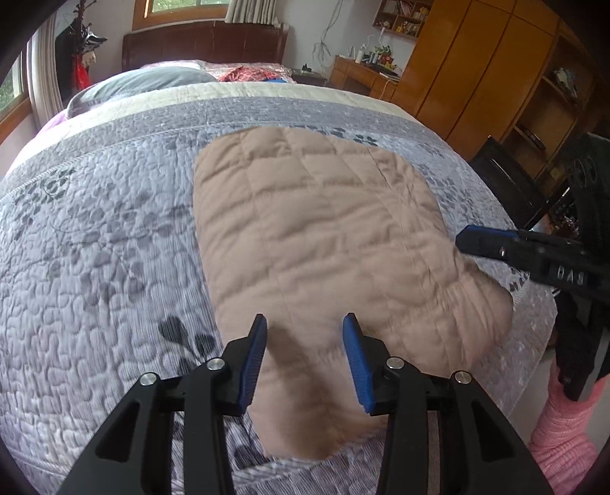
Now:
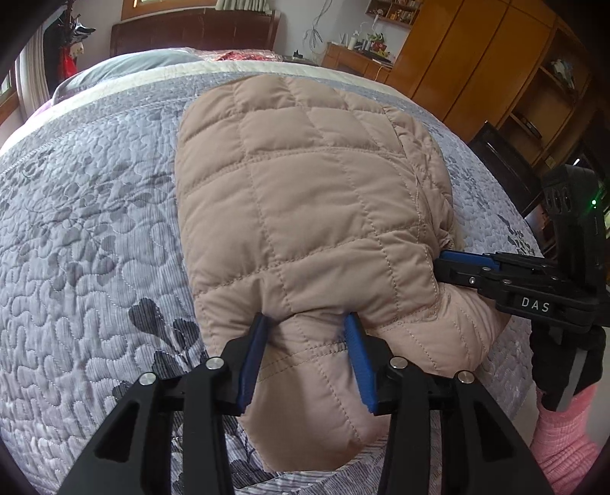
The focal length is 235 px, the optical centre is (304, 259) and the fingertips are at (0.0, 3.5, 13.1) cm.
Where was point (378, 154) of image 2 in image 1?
[362, 189]
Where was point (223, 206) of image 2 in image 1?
[237, 237]
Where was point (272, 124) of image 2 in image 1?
[273, 170]
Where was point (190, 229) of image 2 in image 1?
[210, 256]
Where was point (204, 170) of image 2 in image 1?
[220, 208]
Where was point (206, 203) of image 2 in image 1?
[223, 235]
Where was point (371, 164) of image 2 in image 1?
[356, 197]
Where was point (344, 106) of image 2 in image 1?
[333, 152]
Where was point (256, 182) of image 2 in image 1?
[261, 216]
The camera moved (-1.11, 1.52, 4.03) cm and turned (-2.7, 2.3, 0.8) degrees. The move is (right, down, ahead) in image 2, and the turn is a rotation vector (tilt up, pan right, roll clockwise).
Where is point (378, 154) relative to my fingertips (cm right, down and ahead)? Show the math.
Same point in image 1: (362, 189)
Lens distortion: too large to triangulate
Depth by eye ≈ 15.8 cm
Right of the camera ≈ 5.6 cm
Down from the camera ≈ -7.9 cm
Offset = (right, down, depth) − fingertips = (5.6, -7.9, 15.8) − (0.0, 3.5, 13.1) = (5.6, -11.4, 2.7) cm
Would the fingertips close on that exact spot? no
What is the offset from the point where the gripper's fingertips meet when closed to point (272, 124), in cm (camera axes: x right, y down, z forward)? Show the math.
Same point in image 1: (273, 170)
Lens distortion: too large to triangulate
Depth by eye ≈ 14.4 cm
Right of the camera ≈ -2.3 cm
Down from the camera ≈ -9.5 cm
Offset = (right, down, depth) − fingertips = (-2.3, -9.5, 14.4) − (0.0, 3.5, 13.1) = (-2.3, -13.0, 1.3) cm
Would the fingertips close on that exact spot? no
